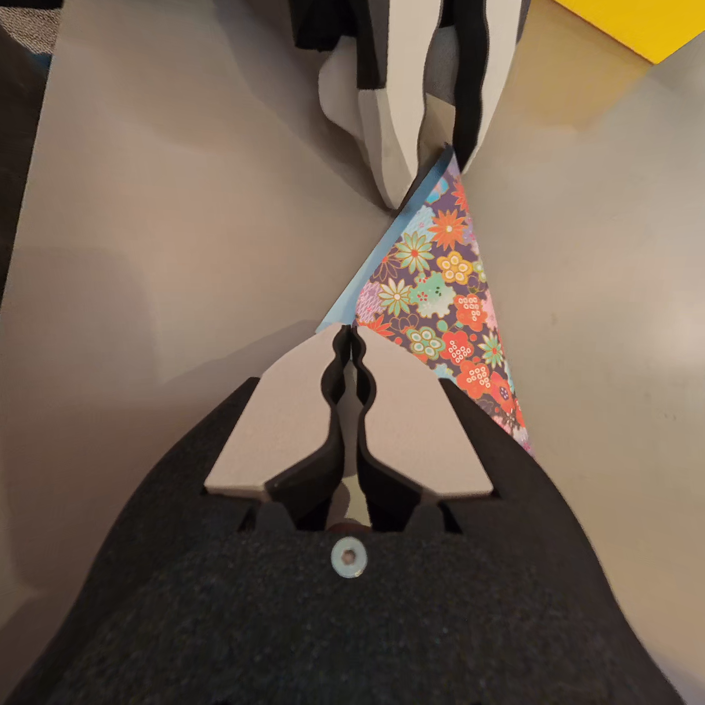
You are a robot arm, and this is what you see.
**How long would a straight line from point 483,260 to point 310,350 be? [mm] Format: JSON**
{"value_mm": 137}

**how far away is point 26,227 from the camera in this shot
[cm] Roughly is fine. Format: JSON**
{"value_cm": 12}

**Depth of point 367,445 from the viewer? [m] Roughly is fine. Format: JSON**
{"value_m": 0.07}

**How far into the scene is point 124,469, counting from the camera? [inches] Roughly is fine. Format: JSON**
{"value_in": 5}

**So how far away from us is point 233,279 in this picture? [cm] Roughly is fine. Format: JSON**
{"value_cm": 14}

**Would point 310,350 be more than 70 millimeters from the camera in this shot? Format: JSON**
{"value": true}

